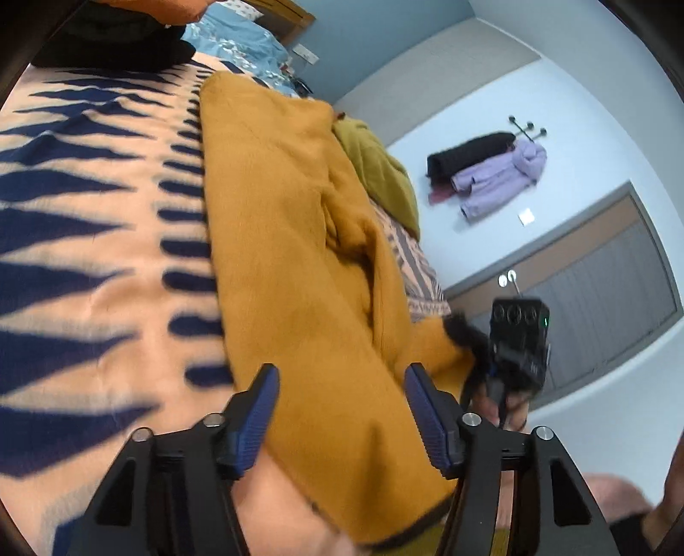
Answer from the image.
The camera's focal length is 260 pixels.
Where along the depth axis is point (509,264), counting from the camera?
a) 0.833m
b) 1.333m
b

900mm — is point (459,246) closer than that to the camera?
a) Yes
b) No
b

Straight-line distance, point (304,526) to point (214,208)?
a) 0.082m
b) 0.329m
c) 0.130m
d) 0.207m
d

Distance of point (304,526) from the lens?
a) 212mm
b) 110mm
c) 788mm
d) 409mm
b

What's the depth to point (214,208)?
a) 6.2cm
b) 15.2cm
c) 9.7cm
b

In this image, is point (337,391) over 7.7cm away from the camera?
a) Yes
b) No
a

